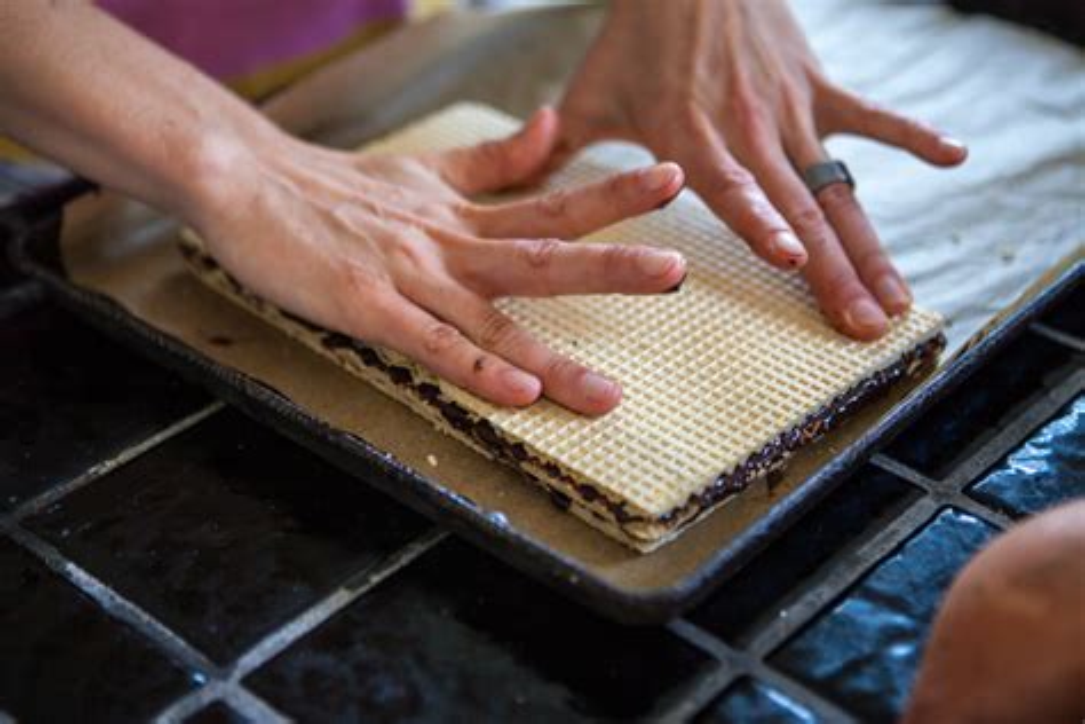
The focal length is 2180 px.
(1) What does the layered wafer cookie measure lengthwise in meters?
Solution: Around 0.28 metres long.
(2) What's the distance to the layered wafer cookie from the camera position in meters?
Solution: Roughly 0.84 metres from the viewpoint.
